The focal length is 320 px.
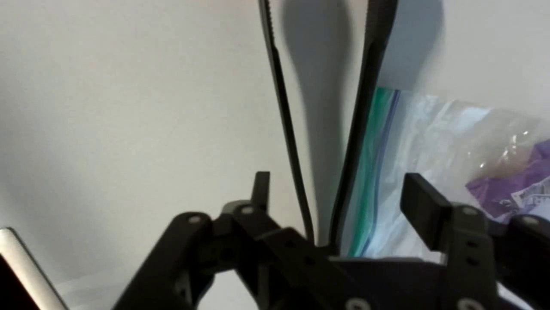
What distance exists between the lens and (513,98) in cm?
21.3

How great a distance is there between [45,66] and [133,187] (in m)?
0.090

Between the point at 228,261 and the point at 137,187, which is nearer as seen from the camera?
the point at 228,261

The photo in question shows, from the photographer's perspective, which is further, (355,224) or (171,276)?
(355,224)

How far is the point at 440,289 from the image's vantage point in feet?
0.271

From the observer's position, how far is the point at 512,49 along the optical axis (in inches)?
7.93

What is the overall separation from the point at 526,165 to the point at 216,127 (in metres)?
0.222

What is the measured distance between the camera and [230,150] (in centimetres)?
21.3

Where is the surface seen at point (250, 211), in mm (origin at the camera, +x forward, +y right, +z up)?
(119, -10, -21)

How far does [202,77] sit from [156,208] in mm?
99

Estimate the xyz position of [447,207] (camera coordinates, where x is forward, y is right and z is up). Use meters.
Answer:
(0.127, 0.069, -0.021)

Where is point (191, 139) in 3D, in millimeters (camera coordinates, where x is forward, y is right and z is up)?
(209, -57, 11)

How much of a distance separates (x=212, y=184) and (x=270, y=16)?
0.381 ft

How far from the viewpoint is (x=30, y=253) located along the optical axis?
23.2 cm

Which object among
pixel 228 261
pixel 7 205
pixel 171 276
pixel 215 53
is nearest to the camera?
pixel 171 276

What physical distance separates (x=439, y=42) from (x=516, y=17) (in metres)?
0.048

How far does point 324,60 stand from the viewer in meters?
0.197

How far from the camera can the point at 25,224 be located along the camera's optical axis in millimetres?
224

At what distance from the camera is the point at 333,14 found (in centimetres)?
18.8

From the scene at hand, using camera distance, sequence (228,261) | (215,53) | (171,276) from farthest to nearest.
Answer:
(215,53) > (228,261) > (171,276)

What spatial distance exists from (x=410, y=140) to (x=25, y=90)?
249 mm

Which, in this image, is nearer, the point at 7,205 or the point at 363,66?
the point at 363,66

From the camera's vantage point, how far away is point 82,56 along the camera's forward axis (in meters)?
0.188
